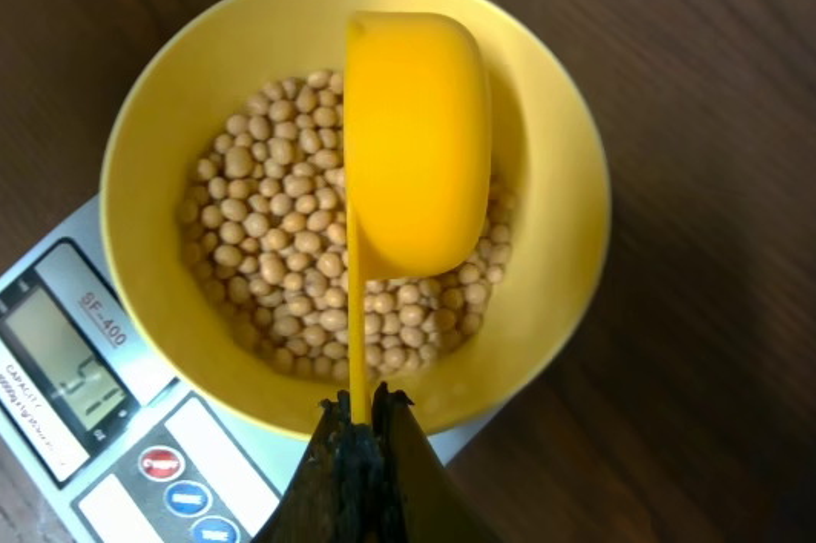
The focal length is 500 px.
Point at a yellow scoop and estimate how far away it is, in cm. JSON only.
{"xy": [419, 118], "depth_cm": 10.2}
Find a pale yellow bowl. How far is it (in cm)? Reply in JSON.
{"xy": [269, 36], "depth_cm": 13.9}
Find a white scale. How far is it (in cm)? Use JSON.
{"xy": [157, 471], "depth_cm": 16.1}
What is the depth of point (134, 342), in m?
0.17
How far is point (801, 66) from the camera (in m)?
0.22
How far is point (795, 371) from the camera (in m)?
0.19
